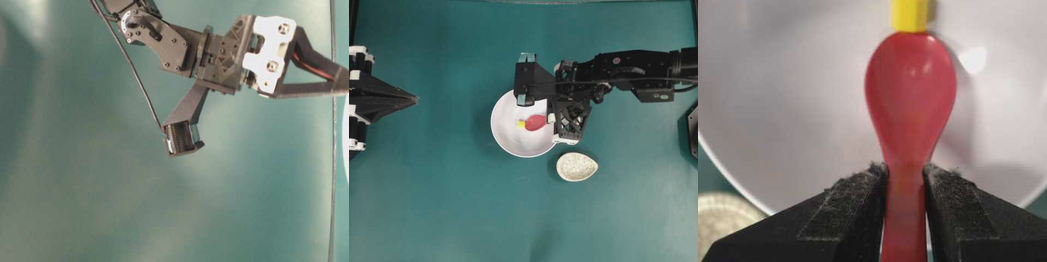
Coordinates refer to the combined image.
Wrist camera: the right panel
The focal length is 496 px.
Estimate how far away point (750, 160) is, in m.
0.191
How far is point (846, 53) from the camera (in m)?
0.224
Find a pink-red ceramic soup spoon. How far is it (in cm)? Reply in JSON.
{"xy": [911, 111], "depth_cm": 18.5}
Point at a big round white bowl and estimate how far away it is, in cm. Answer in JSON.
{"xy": [766, 66], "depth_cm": 20.8}
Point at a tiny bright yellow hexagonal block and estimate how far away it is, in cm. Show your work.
Location: (909, 11)
Edge pixels: (891, 13), (927, 13)
Apparent size = 927 − 891 = 36 px
Physical size ≈ 1.5 cm
Depth = focal length × physical size / apparent size = 496 × 1.5 / 36 = 20.7 cm
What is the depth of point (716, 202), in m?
0.232
